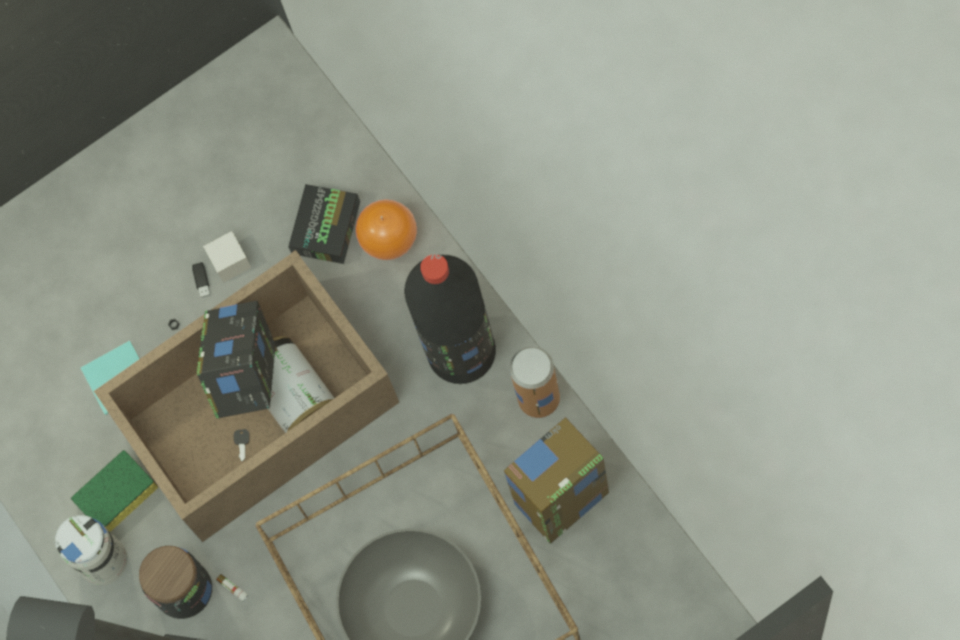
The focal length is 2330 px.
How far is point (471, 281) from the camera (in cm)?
269.7
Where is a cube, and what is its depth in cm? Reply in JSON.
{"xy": [227, 257], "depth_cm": 295.7}
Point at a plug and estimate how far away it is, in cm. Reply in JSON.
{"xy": [201, 279], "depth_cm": 298.4}
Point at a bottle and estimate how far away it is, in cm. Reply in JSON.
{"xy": [450, 318], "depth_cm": 269.1}
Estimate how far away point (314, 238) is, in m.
2.97
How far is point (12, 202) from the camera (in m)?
3.05
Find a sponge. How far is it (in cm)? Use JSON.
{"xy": [115, 491], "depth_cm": 288.0}
